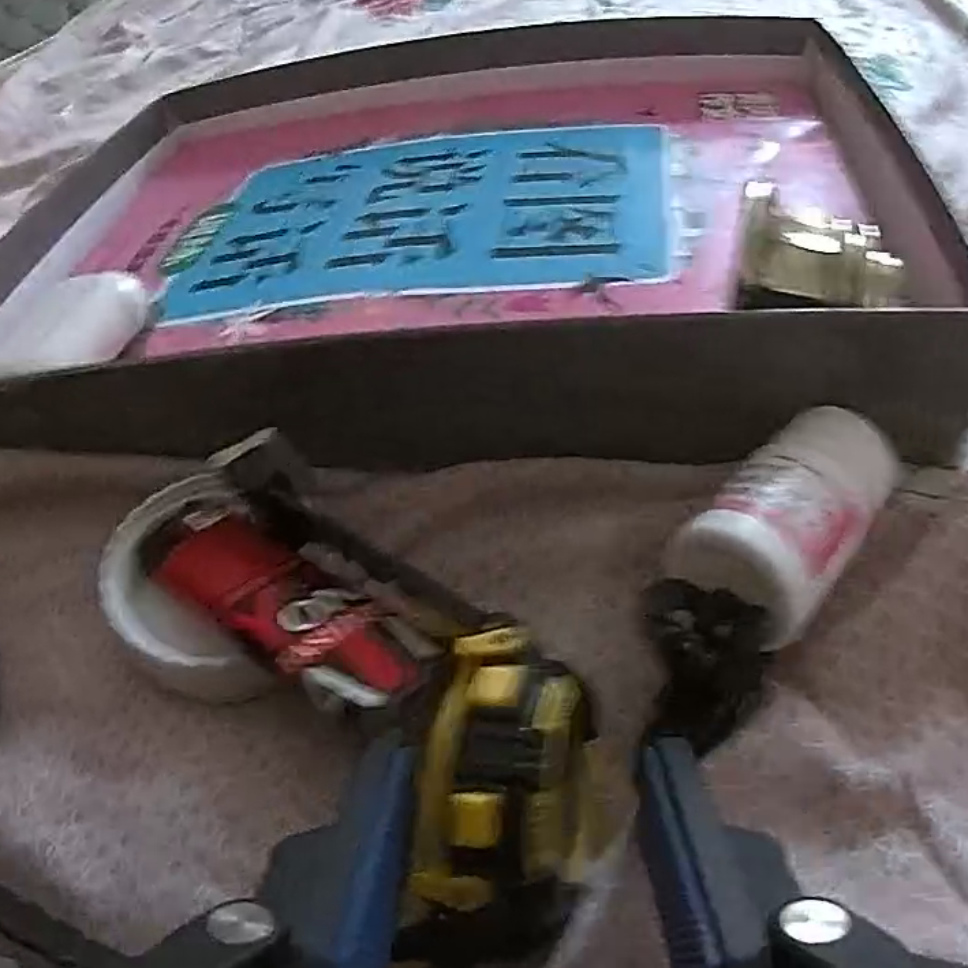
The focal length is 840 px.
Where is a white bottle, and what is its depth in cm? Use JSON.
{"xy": [793, 512], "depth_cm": 13.6}
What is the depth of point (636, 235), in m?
0.229
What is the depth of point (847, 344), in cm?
14.9
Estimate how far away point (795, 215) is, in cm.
15.2
